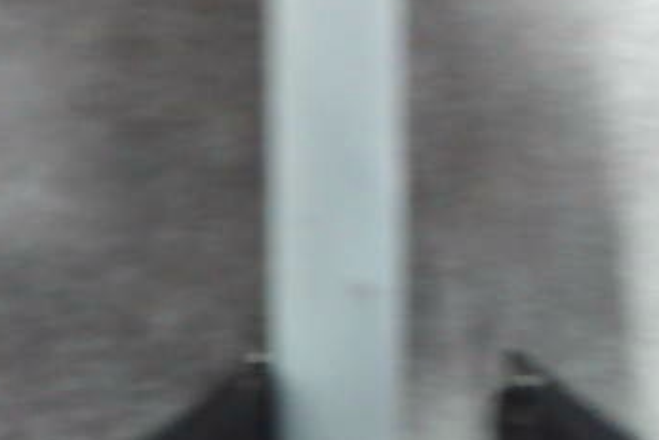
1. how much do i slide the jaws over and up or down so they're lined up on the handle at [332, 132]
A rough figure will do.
left 1 cm, up 4 cm
